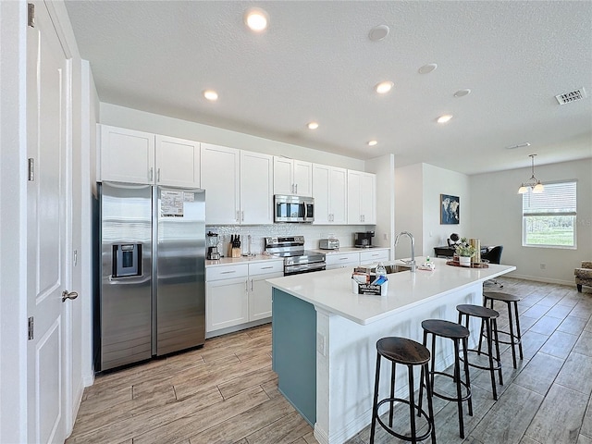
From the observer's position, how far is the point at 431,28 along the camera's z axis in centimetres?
175

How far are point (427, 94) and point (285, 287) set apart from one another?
246cm

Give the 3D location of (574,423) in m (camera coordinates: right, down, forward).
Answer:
(1.94, 1.40, 1.75)

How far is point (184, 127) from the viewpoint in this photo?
11.2ft

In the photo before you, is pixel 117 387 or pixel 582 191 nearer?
pixel 117 387

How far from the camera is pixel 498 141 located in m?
4.15

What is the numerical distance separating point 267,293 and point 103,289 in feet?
5.89

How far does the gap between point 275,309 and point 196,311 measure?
1131 mm

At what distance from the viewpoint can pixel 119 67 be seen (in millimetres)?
2248

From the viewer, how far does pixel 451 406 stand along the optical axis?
192 centimetres

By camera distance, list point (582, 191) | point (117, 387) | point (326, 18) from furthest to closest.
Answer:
point (582, 191), point (117, 387), point (326, 18)

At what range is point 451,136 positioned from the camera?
12.9ft

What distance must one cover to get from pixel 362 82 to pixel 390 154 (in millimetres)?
2751

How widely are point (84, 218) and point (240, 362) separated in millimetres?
1924

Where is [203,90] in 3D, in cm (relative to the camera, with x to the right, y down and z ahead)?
(-95, -136, 260)

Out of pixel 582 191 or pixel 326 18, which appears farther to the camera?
pixel 582 191

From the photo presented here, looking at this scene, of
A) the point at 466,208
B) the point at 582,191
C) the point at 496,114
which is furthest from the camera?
the point at 466,208

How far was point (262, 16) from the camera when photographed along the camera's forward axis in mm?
1666

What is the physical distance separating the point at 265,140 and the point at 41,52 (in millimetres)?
2989

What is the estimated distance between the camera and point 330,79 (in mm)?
2383

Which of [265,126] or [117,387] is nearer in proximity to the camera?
[117,387]

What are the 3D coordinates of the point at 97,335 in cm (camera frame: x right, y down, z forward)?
(-190, 109, 242)

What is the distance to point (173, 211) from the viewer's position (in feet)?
8.62
